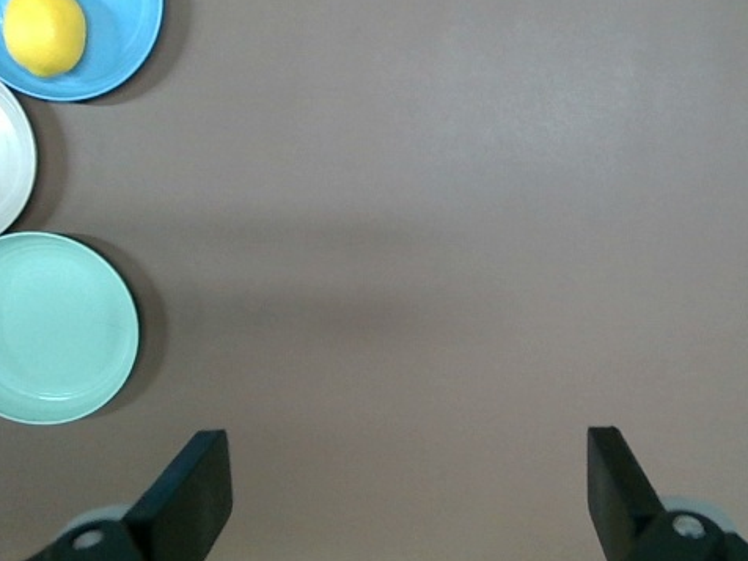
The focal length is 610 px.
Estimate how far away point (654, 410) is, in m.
0.65
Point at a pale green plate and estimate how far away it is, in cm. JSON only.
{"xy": [40, 313], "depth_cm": 62.0}
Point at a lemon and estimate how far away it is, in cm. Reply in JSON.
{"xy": [43, 19], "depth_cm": 53.5}
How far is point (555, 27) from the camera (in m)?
0.61
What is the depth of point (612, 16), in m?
0.61
